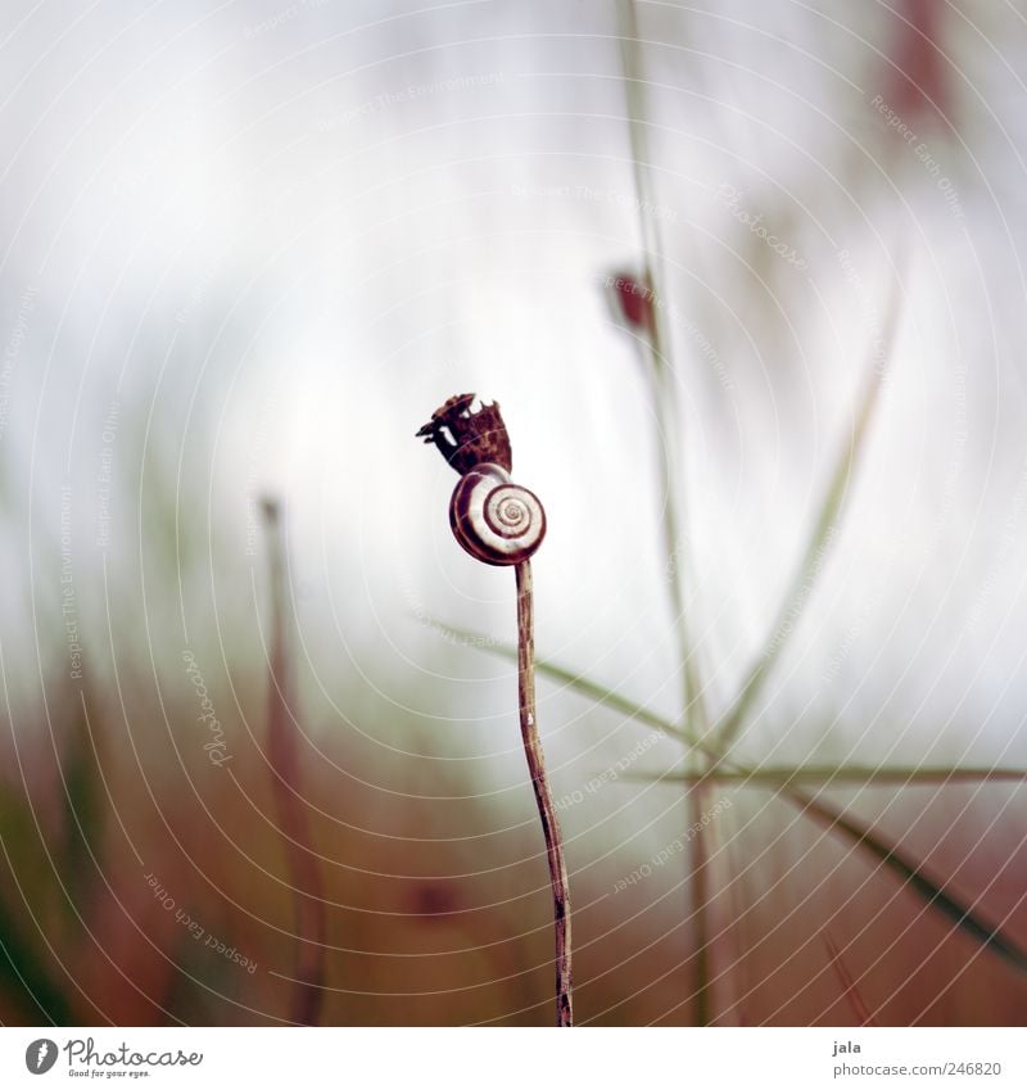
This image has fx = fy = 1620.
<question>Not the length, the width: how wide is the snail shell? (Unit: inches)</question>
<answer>Approximately 0.6 in.</answer>
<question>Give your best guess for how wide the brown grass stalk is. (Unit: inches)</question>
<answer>Approximately 0.1 in.</answer>
